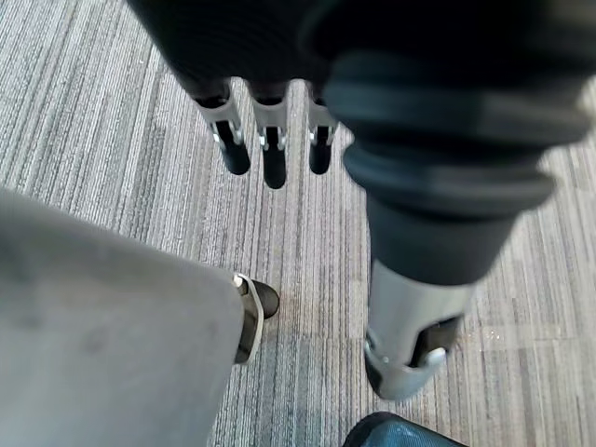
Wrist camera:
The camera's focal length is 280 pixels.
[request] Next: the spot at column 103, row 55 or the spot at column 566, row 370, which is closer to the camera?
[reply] spot at column 103, row 55
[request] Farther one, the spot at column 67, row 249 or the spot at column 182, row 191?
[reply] spot at column 182, row 191
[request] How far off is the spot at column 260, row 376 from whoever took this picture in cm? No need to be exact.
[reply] 45
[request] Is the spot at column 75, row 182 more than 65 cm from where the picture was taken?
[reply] No.
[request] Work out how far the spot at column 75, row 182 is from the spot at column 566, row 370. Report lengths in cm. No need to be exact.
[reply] 111
